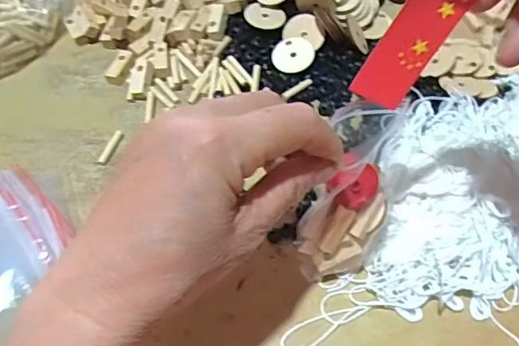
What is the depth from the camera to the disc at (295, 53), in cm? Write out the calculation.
Edge pixels: (270, 55), (315, 55)
Actual span across the view: about 3.8 cm
Span in the image = 315 - 270 = 45 px
Focal length: about 510 px
Depth = focal length * actual span / span in the image = 510 * 3.8 / 45 = 43.1 cm
